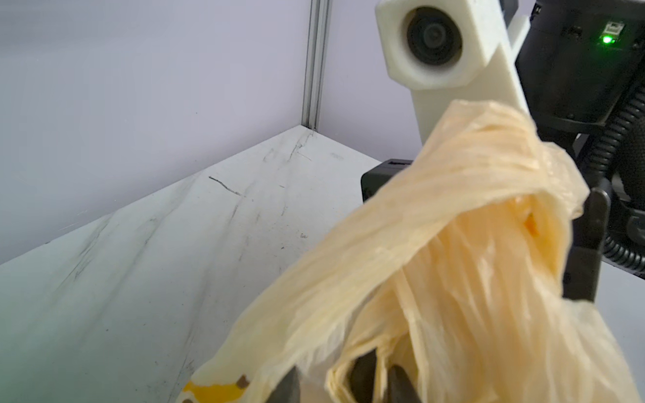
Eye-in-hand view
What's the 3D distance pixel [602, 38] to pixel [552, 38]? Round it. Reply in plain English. Straight-line distance, pixel [602, 38] to pixel [552, 38]: 2 centimeters.
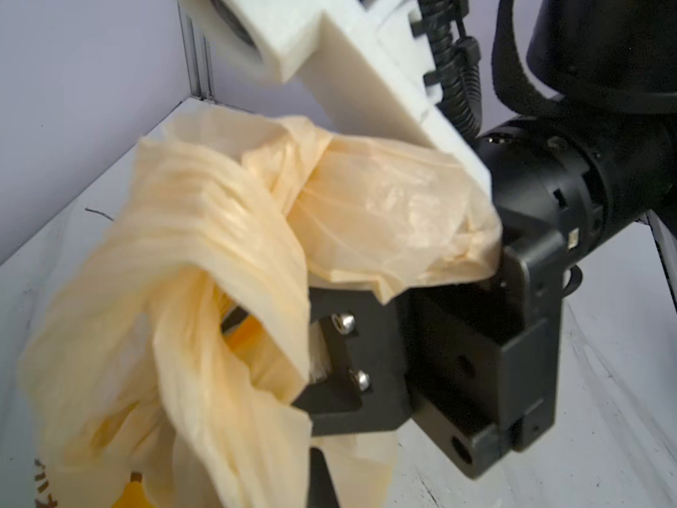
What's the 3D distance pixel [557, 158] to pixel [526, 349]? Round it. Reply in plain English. Straight-line distance, pixel [557, 158] to pixel [526, 349]: 7 centimeters.
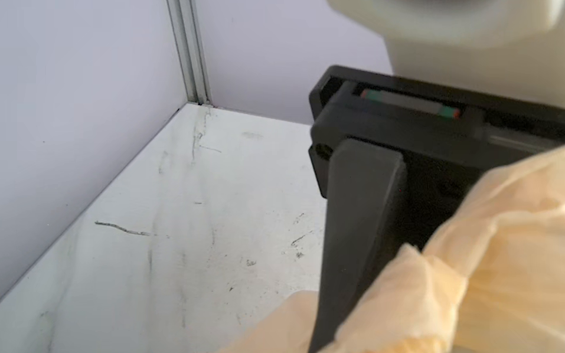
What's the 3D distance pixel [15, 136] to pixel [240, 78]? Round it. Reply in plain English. Straight-line distance, pixel [15, 136] to pixel [240, 78]: 36 centimeters.
